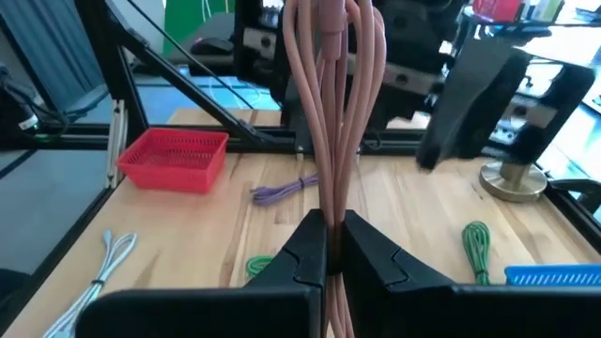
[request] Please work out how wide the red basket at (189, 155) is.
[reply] 16.1 cm
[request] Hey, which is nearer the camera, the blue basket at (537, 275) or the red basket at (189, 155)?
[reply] the blue basket
